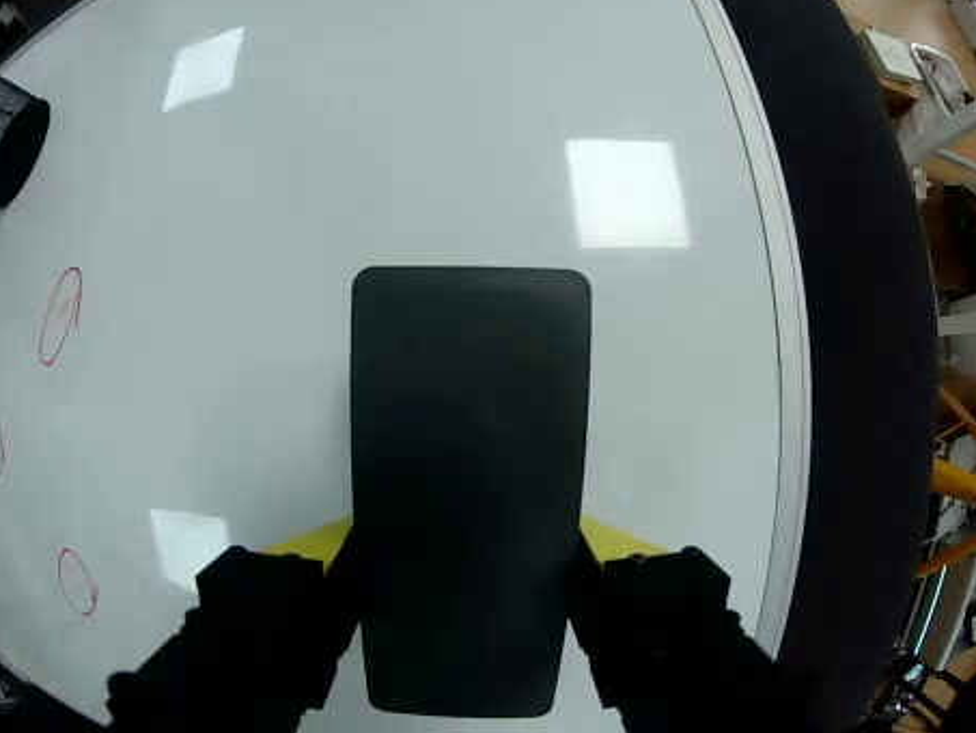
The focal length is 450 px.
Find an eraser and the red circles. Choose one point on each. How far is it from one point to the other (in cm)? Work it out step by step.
Eraser: at (470, 486), depth ≈ 8.8 cm
Red circles: at (63, 317), depth ≈ 17.3 cm
Difference across the image ≈ 21.3 cm
Depth difference = 17.3 - 8.8 = 8.5 cm
Total distance = √(difference across the image² + depth difference²) = √(21.3² + 8.5²) = 22.9 cm
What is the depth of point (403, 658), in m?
0.090
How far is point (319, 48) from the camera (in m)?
0.164
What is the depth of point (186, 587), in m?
0.163
